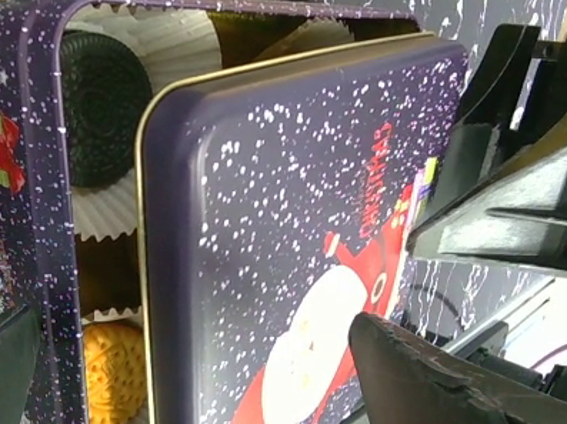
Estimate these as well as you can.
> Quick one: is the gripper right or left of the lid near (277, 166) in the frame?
Left.
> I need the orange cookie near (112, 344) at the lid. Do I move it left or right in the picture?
Right.
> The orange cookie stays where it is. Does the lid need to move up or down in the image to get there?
Down.
